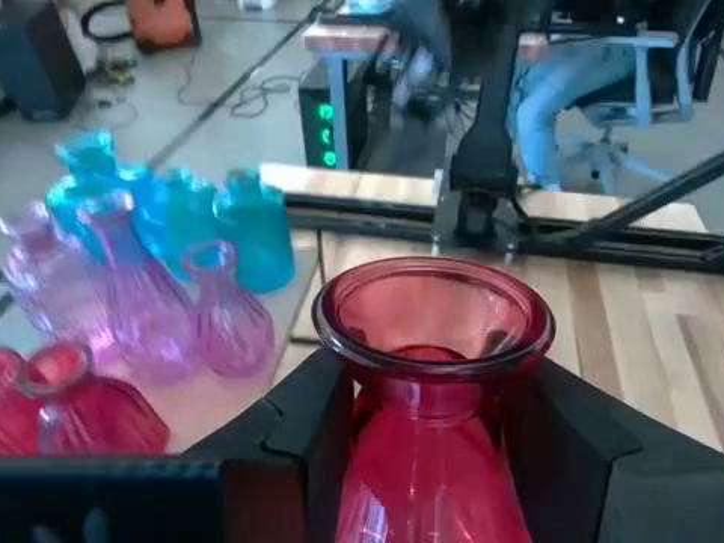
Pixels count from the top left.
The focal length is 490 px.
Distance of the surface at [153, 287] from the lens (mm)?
I'd say 356 mm.
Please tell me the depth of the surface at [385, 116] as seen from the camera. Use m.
I'd estimate 2.680 m.
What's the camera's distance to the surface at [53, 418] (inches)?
It's about 10.7 in away.
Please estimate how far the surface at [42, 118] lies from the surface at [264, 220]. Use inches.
About 135.5 in, straight-line.
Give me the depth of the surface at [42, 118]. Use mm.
Close to 3138 mm.
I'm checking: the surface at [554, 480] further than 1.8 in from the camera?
yep
